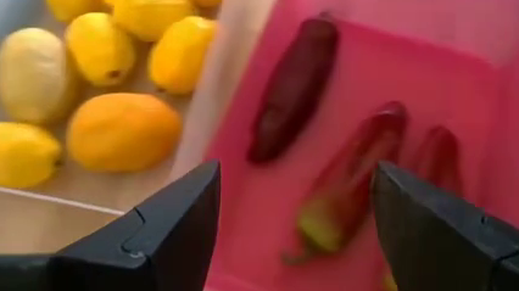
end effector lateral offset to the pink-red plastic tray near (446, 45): right 14.0 cm
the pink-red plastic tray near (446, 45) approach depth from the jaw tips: 22.8 cm
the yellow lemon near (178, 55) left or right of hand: left
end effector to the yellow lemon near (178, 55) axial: 19.7 cm
